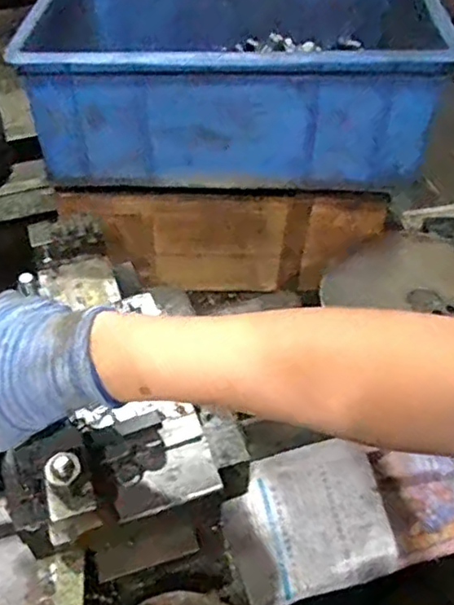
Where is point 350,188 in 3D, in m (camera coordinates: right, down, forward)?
(0.123, -0.115, 0.631)

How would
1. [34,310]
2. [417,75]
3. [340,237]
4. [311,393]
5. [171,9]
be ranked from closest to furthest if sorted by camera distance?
[311,393] < [34,310] < [417,75] < [340,237] < [171,9]

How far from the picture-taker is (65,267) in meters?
0.582

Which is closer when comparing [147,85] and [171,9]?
[147,85]

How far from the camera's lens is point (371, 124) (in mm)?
574

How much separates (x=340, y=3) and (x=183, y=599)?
0.677 m

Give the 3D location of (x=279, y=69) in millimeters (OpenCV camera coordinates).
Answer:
(46, -203, 541)

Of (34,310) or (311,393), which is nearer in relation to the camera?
(311,393)

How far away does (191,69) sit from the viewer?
546 millimetres

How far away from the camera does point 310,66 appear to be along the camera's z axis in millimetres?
536

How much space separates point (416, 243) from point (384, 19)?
0.310 metres

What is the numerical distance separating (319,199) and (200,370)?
1.242ft

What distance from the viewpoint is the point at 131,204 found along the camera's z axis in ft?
2.164

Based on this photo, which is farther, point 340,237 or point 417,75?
point 340,237

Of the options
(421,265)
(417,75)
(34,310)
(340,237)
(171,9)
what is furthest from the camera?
(171,9)

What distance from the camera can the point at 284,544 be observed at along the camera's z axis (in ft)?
1.853

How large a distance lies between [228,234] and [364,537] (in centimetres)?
33.6

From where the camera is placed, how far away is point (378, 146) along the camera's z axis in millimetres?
589

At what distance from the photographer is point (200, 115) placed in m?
0.581

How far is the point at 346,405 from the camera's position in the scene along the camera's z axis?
0.301 metres

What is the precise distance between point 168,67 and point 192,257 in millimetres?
240

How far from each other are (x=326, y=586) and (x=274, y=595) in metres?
0.046

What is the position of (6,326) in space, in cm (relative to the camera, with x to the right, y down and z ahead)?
(-12.9, 1.4, 35.9)
